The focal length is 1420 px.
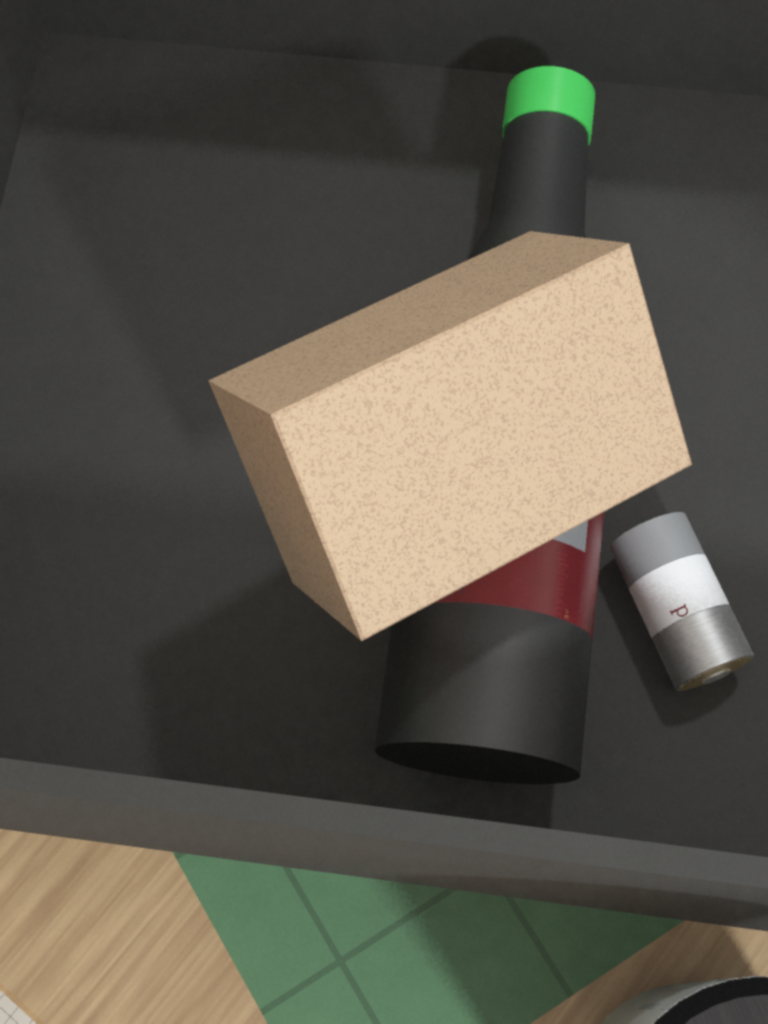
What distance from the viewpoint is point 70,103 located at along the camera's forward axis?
529mm

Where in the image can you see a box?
(455,425)

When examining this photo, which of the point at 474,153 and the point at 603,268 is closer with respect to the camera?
the point at 603,268

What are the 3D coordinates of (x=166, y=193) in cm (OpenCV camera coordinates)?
(-7.9, -11.5, 51.5)

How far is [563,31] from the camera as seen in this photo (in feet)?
1.641

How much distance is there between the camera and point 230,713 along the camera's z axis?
451 millimetres

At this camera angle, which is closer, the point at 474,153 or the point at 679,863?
the point at 679,863

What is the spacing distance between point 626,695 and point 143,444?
18.1 centimetres

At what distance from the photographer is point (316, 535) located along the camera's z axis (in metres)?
0.343

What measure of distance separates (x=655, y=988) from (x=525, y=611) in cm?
12.0

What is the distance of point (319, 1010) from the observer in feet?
1.390

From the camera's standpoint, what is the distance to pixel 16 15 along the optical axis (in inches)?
20.05

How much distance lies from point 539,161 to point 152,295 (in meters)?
0.143

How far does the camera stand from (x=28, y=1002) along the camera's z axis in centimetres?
42.8

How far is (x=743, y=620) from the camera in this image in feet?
1.494

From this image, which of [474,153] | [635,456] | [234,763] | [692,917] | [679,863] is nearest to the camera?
[679,863]

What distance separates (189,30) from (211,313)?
0.373ft

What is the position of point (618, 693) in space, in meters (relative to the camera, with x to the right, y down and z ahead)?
(0.074, 0.057, 0.449)
